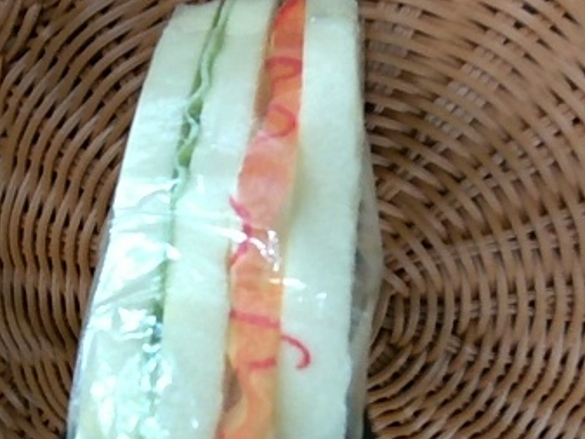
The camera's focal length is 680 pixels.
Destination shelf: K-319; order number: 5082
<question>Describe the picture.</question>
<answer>A white-bread food item with green and orange layers, in clear plastic wrap, lies on a brown woven surface.</answer>
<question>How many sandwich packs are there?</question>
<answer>There is one sandwich pack.</answer>
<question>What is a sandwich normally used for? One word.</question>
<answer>Eating</answer>
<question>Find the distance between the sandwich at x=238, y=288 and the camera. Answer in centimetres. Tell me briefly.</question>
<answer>The depth of the sandwich at x=238, y=288 is 11.7 centimeters.</answer>
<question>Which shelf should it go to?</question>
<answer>It should go to shelf K-319.</answer>
